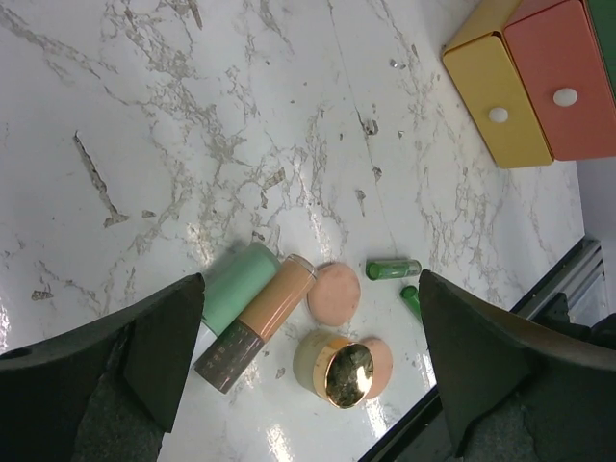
* **L/R offset from the jaws to the mint-green tube at (255, 265) (metres):** 0.04 to the left
* **lateral correction for the white knob at (565, 96) (metres):** 0.27 to the right
* **jaw tips to the mint-green tube at (255, 265) forward along the approach axis (metres):** 0.08
* **hand lateral shift for the yellow drawer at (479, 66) (metres):** 0.19 to the right
